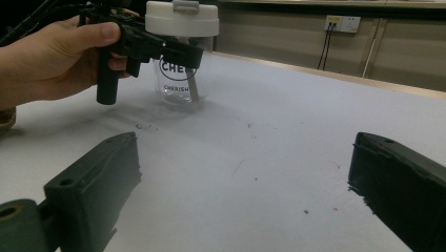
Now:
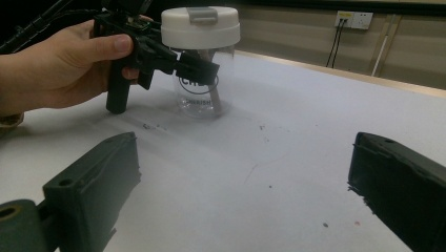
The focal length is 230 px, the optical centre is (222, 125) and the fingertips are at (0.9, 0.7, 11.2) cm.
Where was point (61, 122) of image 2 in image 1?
[54, 121]
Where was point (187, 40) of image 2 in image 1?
[171, 27]
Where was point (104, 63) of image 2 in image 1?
[92, 55]
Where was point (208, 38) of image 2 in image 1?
[190, 26]
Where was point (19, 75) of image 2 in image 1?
[11, 65]
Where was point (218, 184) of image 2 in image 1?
[205, 176]
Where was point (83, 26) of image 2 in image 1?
[70, 22]
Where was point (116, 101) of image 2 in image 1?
[106, 93]
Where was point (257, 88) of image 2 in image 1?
[242, 87]
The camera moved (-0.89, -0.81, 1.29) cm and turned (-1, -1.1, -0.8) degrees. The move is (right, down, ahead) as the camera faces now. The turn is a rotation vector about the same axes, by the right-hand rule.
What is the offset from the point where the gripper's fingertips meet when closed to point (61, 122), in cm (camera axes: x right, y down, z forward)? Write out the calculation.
Match in image 1: (54, 121)
Lens distortion: small
Without the rotation = (54, 121) rotated by (1, 1.1, 0.8) degrees = (61, 115)
Shift in y = 115 - 122 = -7 px, too small to triangulate
Depth by eye: about 27.1 cm
Right of the camera: about -19.2 cm
Down from the camera: about -0.4 cm
From the fingertips = (right, down, depth) - fingertips = (-19.2, -0.4, 27.1) - (0.9, 0.7, 11.2) = (-20.1, -1.1, 15.9) cm
Would the fingertips close on that exact spot? no
